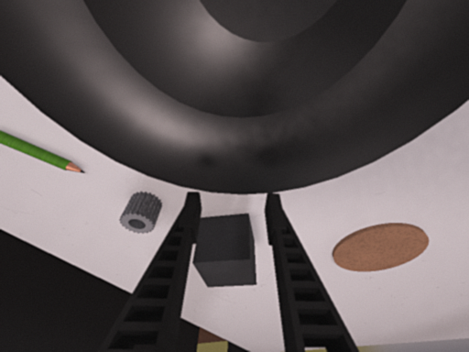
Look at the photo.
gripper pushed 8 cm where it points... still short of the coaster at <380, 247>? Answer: no
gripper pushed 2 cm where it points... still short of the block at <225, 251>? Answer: no
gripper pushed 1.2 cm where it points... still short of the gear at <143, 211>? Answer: yes
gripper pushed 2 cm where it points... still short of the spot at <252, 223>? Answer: yes
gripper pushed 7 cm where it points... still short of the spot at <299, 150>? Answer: no
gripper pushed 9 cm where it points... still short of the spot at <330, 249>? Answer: no
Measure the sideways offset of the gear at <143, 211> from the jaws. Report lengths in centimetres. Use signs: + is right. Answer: -7.0
